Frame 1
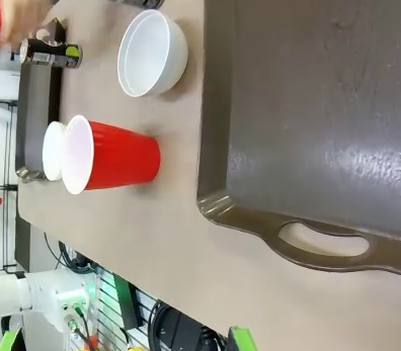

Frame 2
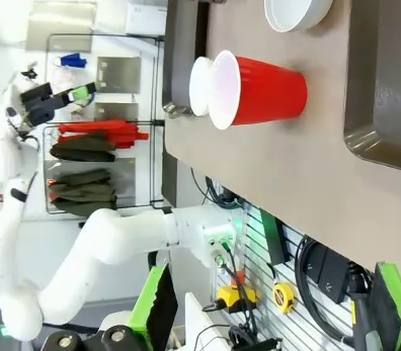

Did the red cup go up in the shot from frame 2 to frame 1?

no

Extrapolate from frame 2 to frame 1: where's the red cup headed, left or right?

left

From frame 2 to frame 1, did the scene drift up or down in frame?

down

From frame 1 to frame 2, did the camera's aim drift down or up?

down

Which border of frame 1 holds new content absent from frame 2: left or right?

right

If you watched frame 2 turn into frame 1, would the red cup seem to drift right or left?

left

